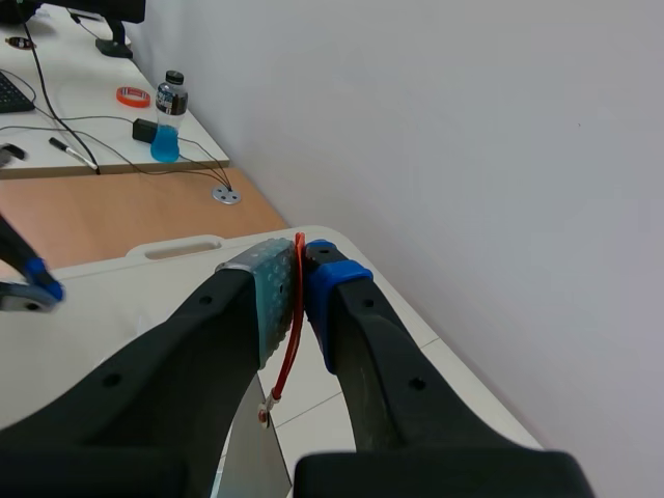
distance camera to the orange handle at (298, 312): 5.0in.
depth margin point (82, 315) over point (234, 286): 13.0in.
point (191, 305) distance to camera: 3.4in.
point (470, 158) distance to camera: 25.5in.
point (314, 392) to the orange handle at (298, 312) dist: 14.3in.
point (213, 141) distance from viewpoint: 46.5in.
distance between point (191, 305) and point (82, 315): 16.5in.
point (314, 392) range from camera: 18.1in.
